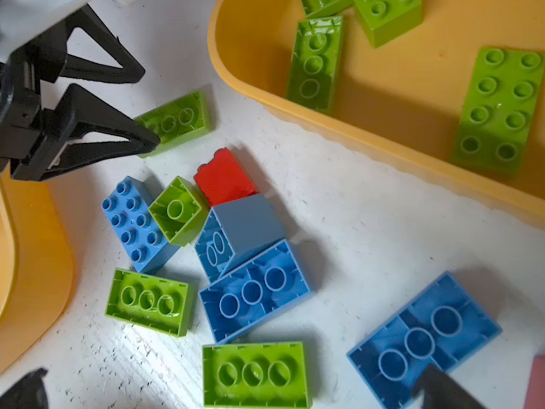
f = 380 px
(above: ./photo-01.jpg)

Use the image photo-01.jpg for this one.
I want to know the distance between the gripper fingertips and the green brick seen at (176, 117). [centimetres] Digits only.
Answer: 22.4
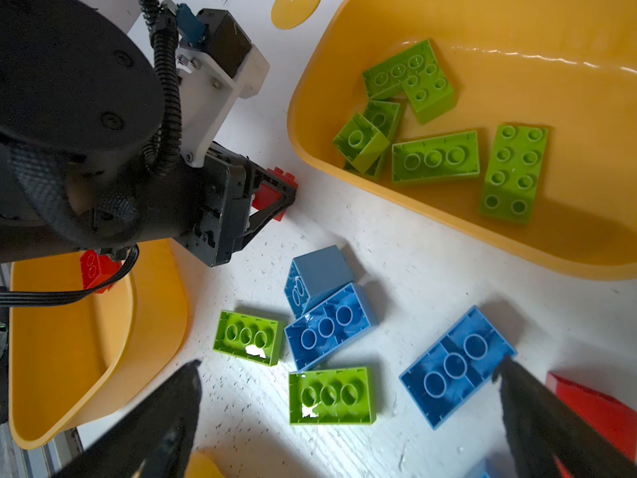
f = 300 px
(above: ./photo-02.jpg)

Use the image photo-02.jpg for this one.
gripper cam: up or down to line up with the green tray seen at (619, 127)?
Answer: up
